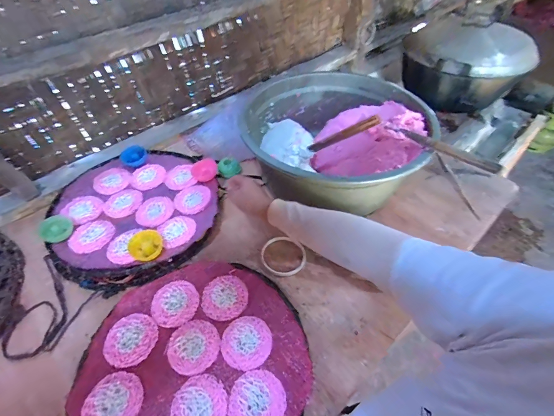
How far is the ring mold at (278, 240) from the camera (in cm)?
57.6
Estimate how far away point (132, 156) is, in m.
0.70
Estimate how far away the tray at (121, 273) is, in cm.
63.1
